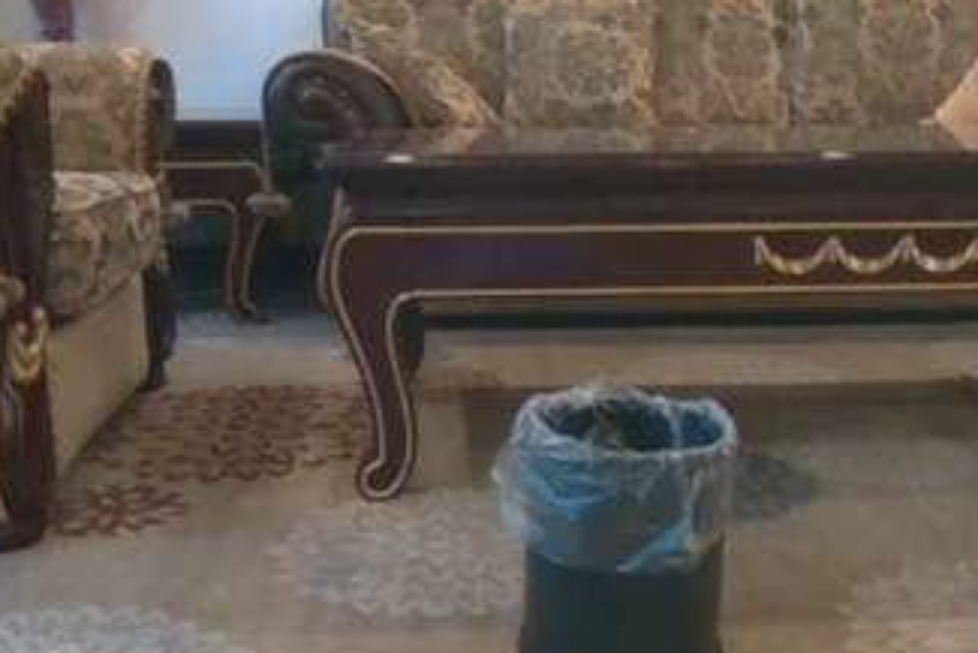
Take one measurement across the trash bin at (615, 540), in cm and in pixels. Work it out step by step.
True size ≈ 20.5 cm
Opposite edges: (522, 533), (720, 549)
Size in pixels = √((720 - 522)² + (549 - 533)²) = 199 px
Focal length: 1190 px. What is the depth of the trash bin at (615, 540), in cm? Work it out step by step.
Depth = focal length · true size / size in pixels = 1190 · 20.5 / 199 = 122.6 cm
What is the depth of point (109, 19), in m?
3.549
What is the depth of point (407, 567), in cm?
157.7
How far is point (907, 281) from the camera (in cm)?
170.5
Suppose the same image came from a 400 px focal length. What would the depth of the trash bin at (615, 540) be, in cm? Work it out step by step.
Depth = focal length · true size / size in pixels = 400 · 20.5 / 199 = 41.2 cm
